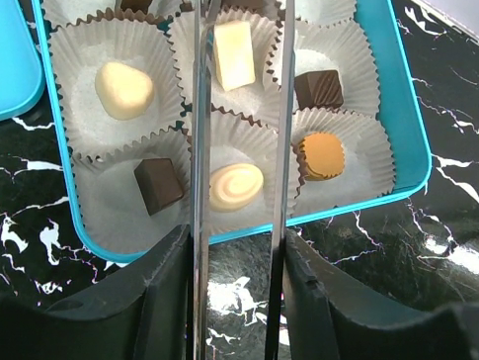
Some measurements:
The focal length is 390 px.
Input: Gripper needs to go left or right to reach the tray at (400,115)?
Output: right
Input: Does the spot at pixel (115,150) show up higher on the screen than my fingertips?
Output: yes
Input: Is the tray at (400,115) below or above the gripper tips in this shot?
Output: above
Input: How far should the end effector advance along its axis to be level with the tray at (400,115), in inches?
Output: 3.9
